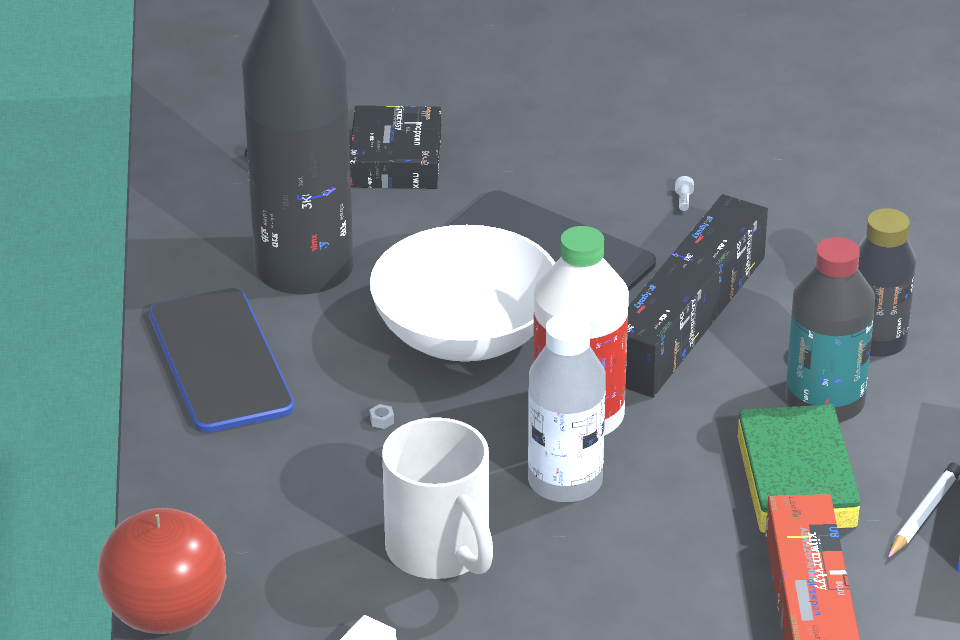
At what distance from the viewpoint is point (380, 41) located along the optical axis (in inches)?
100.48

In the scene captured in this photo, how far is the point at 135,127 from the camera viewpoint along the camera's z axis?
96.52 inches

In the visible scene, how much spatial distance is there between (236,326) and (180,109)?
30.8 cm

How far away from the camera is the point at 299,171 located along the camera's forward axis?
2.204 m

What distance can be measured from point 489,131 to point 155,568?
0.638m

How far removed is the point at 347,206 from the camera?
225.4 centimetres

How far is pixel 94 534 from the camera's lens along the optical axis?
3296mm

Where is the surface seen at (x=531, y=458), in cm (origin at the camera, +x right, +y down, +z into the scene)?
(3.6, 9.6, 208.2)

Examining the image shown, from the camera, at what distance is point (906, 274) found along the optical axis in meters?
2.171

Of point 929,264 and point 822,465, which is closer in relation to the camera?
point 822,465

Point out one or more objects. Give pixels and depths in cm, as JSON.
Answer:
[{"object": "bottle", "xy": [888, 278], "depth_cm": 216.8}, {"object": "bowl", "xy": [460, 290], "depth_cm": 226.6}]

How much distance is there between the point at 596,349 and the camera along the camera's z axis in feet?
6.855

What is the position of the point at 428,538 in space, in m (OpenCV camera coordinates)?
(-0.034, 0.146, 2.003)

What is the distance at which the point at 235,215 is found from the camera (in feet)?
7.726

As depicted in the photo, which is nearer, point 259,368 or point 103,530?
point 259,368

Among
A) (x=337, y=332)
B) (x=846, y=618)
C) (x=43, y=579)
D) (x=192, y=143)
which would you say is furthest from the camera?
(x=43, y=579)

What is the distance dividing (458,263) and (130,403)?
27.6cm

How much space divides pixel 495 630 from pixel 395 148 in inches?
20.79
